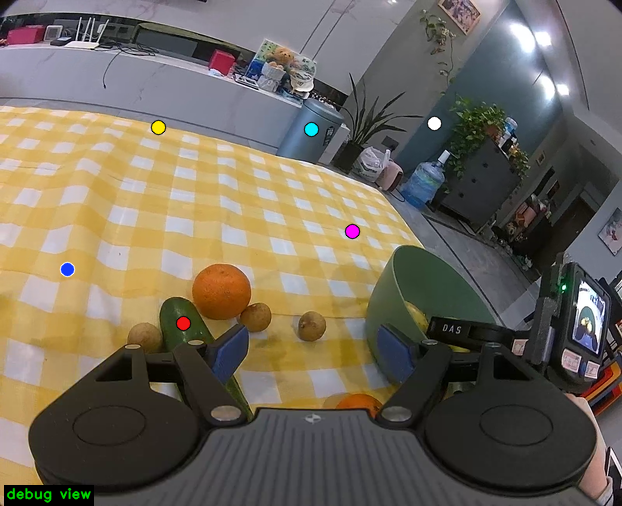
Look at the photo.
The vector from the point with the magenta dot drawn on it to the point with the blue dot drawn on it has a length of 0.386 metres.
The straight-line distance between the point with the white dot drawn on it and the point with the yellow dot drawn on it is 2.455 metres.
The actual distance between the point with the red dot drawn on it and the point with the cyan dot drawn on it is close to 1.482 metres.
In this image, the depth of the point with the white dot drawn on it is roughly 2.204 metres.
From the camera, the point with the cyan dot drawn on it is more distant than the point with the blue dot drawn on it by 1.291 metres.
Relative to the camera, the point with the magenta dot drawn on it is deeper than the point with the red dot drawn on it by 0.282 metres.
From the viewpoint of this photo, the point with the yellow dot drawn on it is 0.385 metres away.
